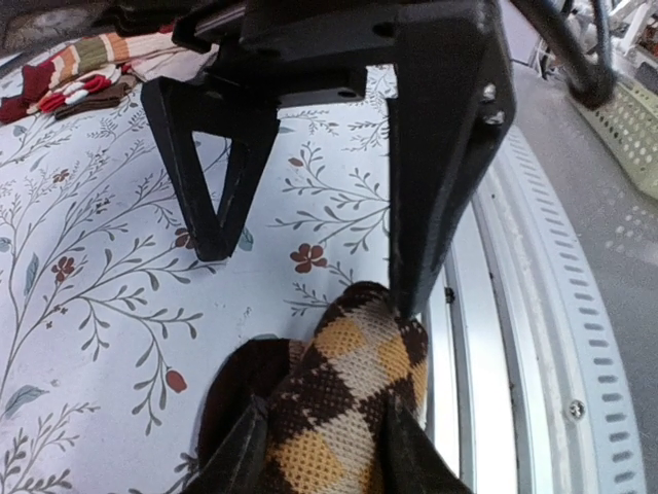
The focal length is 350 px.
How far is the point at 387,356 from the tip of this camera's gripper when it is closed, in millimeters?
26

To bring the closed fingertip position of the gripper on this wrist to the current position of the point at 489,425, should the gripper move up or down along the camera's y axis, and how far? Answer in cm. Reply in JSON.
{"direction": "down", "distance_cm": 2.6}

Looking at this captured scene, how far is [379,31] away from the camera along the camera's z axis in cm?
7.4

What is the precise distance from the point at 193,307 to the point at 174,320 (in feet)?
0.036

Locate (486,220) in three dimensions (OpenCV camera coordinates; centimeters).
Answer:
(10.4, -1.4, 21.0)

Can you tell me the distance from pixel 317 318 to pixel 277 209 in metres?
0.071

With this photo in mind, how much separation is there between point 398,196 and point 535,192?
219mm

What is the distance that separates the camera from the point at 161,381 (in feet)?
0.403

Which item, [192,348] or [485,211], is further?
[485,211]

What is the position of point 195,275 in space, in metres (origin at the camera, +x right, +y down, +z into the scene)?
(-0.062, 0.016, 0.159)

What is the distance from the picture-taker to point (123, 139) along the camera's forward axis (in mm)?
227

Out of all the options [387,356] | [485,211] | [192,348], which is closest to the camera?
[387,356]

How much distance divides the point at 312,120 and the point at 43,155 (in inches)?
8.61

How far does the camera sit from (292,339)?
144 mm

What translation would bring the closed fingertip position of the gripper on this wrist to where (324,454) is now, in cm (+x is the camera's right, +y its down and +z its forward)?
(-0.1, -0.3, -2.2)

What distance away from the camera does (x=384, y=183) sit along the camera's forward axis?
22.1cm

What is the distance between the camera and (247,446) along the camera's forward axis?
0.069 metres

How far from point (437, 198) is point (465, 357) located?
103 mm

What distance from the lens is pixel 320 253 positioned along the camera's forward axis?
17.7 cm

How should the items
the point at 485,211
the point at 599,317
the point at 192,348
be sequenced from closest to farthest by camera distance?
the point at 192,348 → the point at 599,317 → the point at 485,211

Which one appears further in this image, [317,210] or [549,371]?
[317,210]

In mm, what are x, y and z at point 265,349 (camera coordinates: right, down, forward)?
(-23, 42, 131)

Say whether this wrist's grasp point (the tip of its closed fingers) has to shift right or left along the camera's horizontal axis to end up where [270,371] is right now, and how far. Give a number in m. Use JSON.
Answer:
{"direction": "left", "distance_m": 0.021}

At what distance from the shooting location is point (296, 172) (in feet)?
0.716

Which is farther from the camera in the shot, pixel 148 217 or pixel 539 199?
pixel 539 199

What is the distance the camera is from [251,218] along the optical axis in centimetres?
18.7
